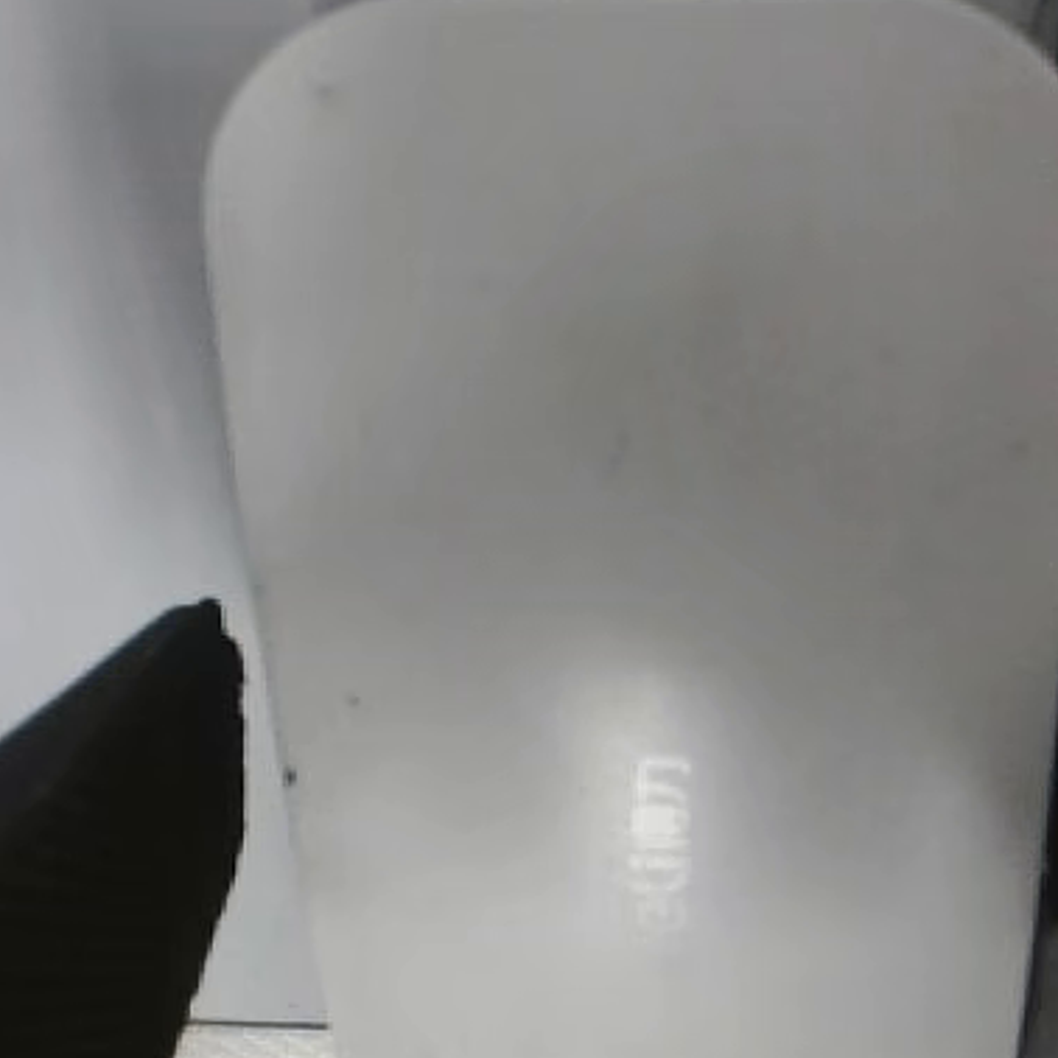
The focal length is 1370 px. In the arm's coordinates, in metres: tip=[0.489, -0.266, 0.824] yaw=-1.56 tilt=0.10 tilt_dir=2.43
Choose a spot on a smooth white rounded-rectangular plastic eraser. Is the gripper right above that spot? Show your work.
Smooth white rounded-rectangular plastic eraser: pixel (647, 538)
Going straight down, the gripper lands at: (639, 688)
Gap right in the picture ≈ 0.001 m
Gap up in the picture ≈ 0.022 m
Picture right, in the arm's axes = (cos(yaw), sin(yaw)) = (cos(-1.56), sin(-1.56)) = (0.011, -1.000)
Picture up, in the arm's axes = (-sin(yaw), cos(yaw)) = (1.000, 0.011)
Move = gap right × picture right + gap up × picture up = 0.001 × (0.011, -1.000) + 0.022 × (1.000, 0.011) = (0.022, -0.001) m
Goal = tip + move = (0.489, -0.266) + (0.022, -0.001) = (0.511, -0.267) m
Distance to move = √(0.022² + (-0.001)²) = 0.022 m
Lined up (within 0.02 m)? 0.022 ≥ 0.02, so no
